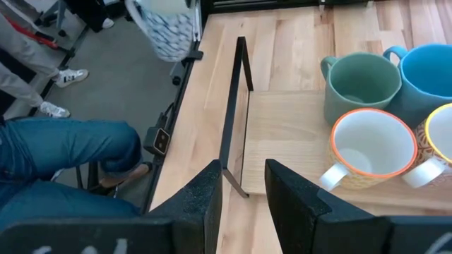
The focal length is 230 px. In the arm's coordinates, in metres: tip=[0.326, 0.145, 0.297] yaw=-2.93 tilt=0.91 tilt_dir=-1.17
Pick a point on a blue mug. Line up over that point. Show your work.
Blue mug: pixel (424, 94)
Going straight down, the gripper lands at: (274, 233)
Error right in the picture ≈ 0.202 m
Error up in the picture ≈ 0.140 m
Picture right, in the arm's axes = (cos(yaw), sin(yaw)) = (cos(-2.93), sin(-2.93)) = (-0.978, -0.210)
Picture up, in the arm's axes = (-sin(yaw), cos(yaw)) = (0.210, -0.978)
Move = error right × picture right + error up × picture up = 0.202 × (-0.978, -0.210) + 0.140 × (0.210, -0.978) = (-0.168, -0.179) m
Goal = tip + move = (0.326, 0.145) + (-0.168, -0.179) = (0.158, -0.034) m
Length of the move = √((-0.168)² + (-0.179)²) = 0.245 m
Lined up before the move (within 0.02 m)? 0.245 ≥ 0.02, so no
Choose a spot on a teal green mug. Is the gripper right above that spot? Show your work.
Teal green mug: pixel (361, 75)
Going straight down, the gripper lands at: (274, 233)
Error right in the picture ≈ 0.154 m
Error up in the picture ≈ 0.204 m
Picture right, in the arm's axes = (cos(yaw), sin(yaw)) = (cos(-2.93), sin(-2.93)) = (-0.978, -0.210)
Picture up, in the arm's axes = (-sin(yaw), cos(yaw)) = (0.210, -0.978)
Move = error right × picture right + error up × picture up = 0.154 × (-0.978, -0.210) + 0.204 × (0.210, -0.978) = (-0.108, -0.232) m
Goal = tip + move = (0.326, 0.145) + (-0.108, -0.232) = (0.218, -0.087) m
Length of the move = √((-0.108)² + (-0.232)²) = 0.256 m
Lined up (within 0.02 m)? 0.256 ≥ 0.02, so no
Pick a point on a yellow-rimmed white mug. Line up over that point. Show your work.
Yellow-rimmed white mug: pixel (432, 170)
Going straight down, the gripper lands at: (274, 233)
Error right in the picture ≈ 0.174 m
Error up in the picture ≈ 0.045 m
Picture right, in the arm's axes = (cos(yaw), sin(yaw)) = (cos(-2.93), sin(-2.93)) = (-0.978, -0.210)
Picture up, in the arm's axes = (-sin(yaw), cos(yaw)) = (0.210, -0.978)
Move = error right × picture right + error up × picture up = 0.174 × (-0.978, -0.210) + 0.045 × (0.210, -0.978) = (-0.161, -0.081) m
Goal = tip + move = (0.326, 0.145) + (-0.161, -0.081) = (0.165, 0.064) m
Length of the move = √((-0.161)² + (-0.081)²) = 0.180 m
Lined up before the move (within 0.02 m)? 0.180 ≥ 0.02, so no
